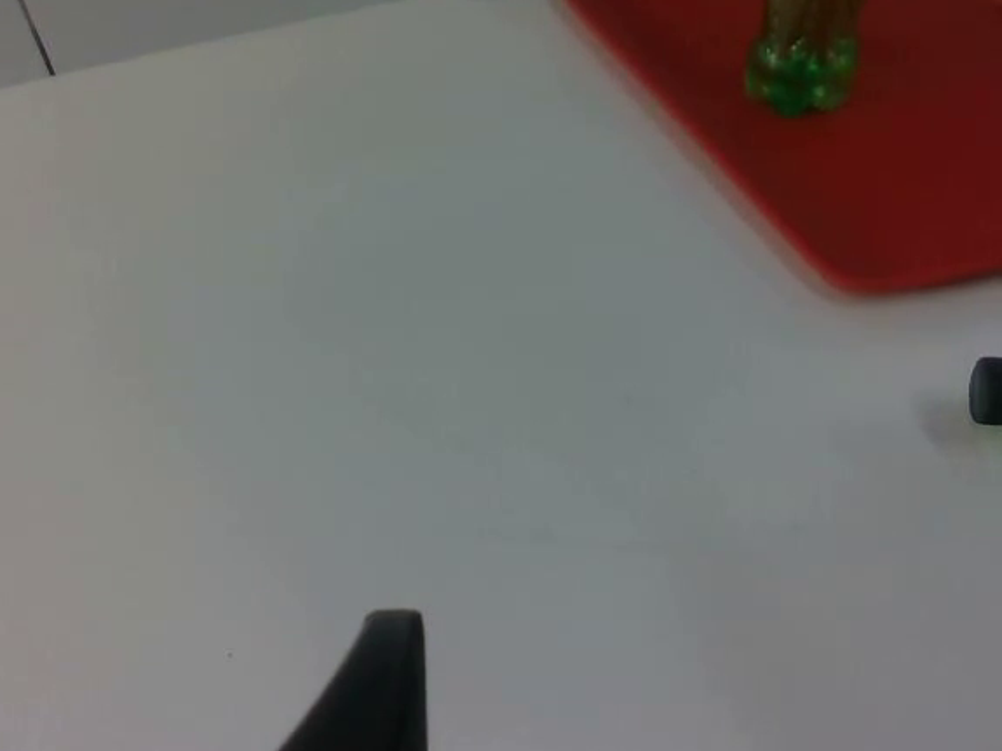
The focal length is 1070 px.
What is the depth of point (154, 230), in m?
0.611
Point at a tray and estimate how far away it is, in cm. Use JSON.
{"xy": [884, 176], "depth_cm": 58.6}
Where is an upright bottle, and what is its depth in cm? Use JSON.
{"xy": [805, 30], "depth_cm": 58.8}
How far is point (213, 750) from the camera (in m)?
0.410
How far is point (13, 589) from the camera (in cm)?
46.3
